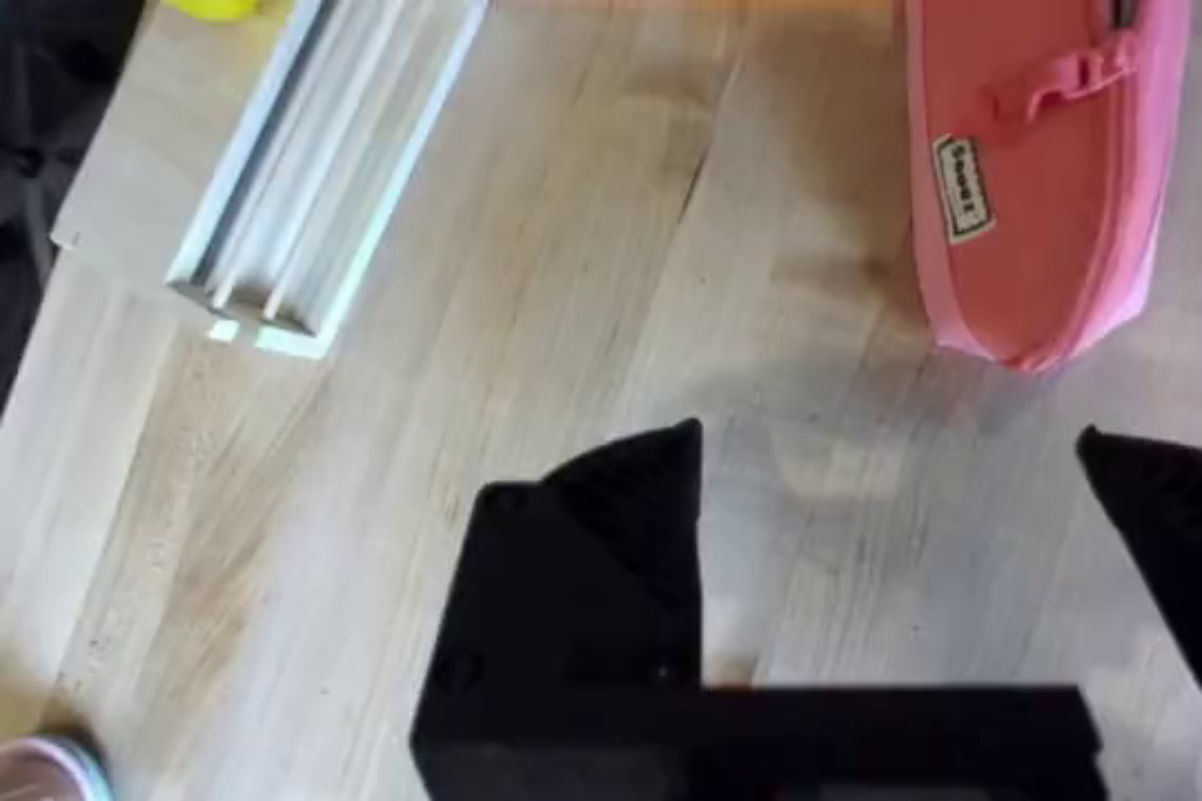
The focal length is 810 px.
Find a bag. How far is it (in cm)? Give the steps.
Position in the image: (1036, 181)
Edge pixels: (911, 186), (1165, 186)
Size in pixels = 1165 - 911 = 254 px
Physical size ≈ 8.1 cm
Depth = focal length × physical size / size in pixels = 810 × 8.1 / 254 = 25.8 cm
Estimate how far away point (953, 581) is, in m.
0.30
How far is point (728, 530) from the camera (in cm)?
32.5
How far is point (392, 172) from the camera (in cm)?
37.4
